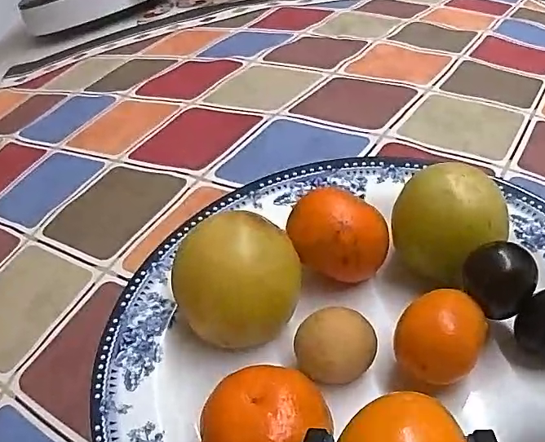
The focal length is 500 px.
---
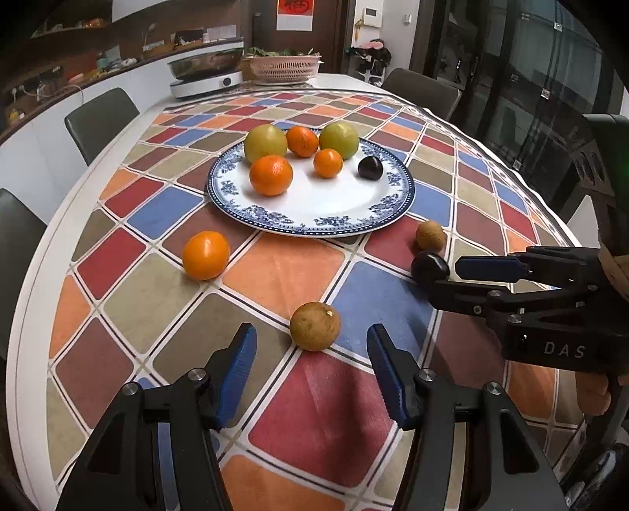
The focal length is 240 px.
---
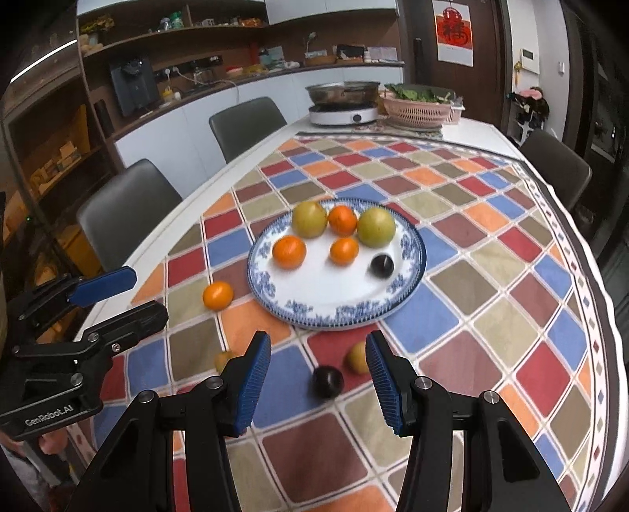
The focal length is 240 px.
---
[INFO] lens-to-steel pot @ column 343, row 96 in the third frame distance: 0.611 m.
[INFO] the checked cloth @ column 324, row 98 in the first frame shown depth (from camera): 0.342 m.
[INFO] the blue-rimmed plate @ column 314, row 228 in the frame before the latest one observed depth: 0.180 m.
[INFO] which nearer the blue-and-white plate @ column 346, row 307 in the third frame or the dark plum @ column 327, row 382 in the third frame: The dark plum.
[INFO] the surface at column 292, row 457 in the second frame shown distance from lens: 0.097 m.
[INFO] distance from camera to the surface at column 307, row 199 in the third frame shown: 0.402 m.
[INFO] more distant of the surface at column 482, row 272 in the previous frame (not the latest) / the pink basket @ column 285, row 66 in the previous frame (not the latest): The pink basket @ column 285, row 66 in the previous frame (not the latest).
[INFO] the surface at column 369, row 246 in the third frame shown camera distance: 0.293 m.
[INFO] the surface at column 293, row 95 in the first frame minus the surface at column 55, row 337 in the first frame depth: 0.138 m.
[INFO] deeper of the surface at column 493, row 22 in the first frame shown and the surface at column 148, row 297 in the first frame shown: The surface at column 493, row 22 in the first frame shown.
